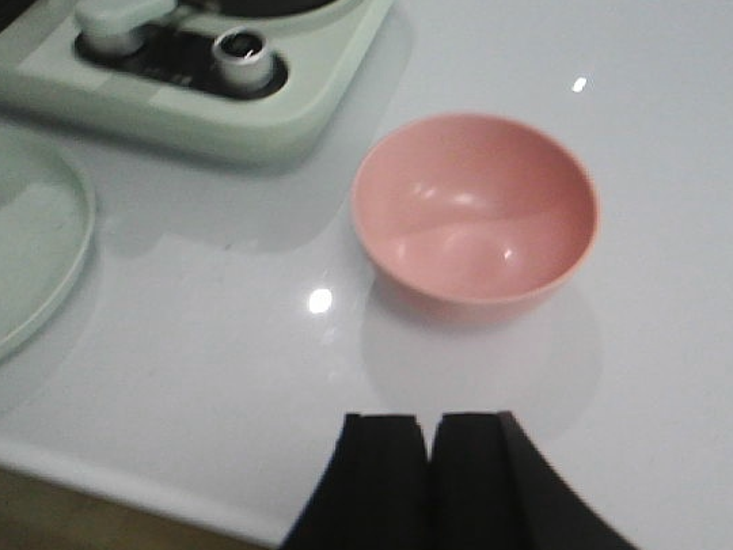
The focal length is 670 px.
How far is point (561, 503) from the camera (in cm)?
8.3
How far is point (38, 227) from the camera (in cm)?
39.9
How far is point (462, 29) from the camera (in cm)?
55.4
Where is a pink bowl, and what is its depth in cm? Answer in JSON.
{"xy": [477, 211], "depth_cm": 40.4}
